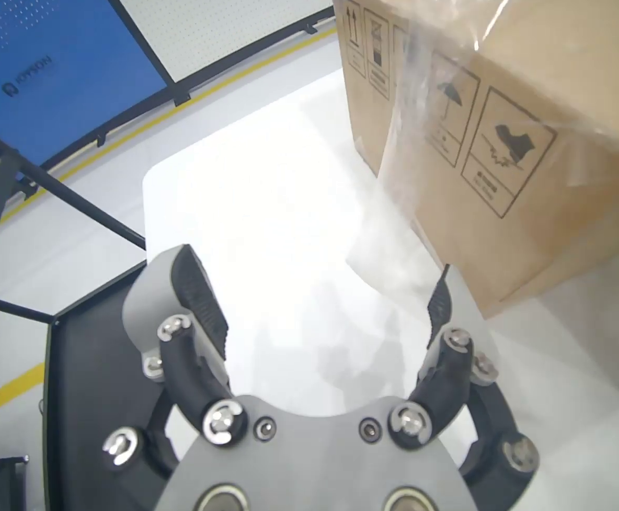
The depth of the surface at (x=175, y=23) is 64 inches.
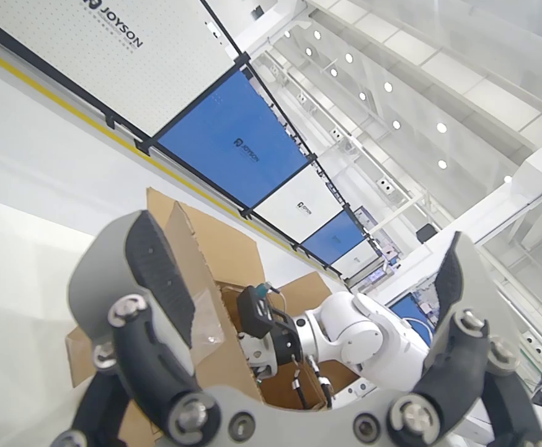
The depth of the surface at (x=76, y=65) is 79 inches.
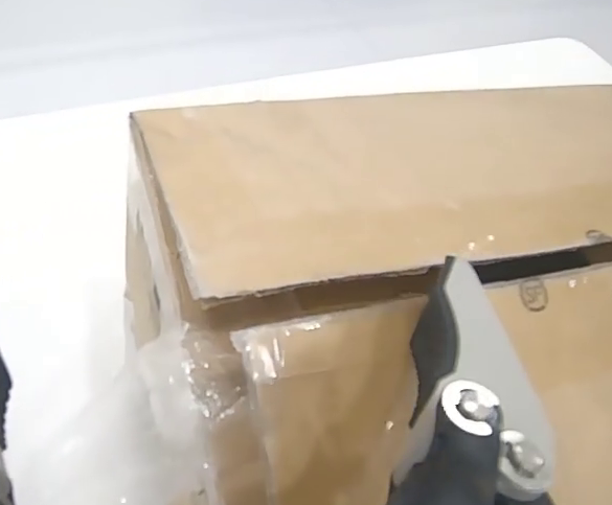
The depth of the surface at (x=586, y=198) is 9 inches.
